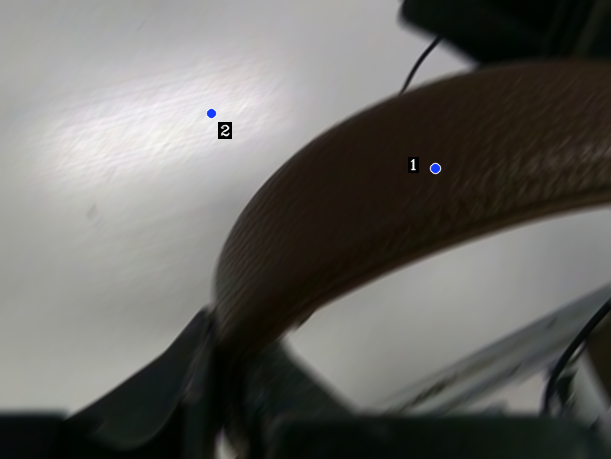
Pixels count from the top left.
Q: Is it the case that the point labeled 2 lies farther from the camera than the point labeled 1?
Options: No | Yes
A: Yes
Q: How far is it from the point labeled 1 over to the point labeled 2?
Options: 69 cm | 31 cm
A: 31 cm
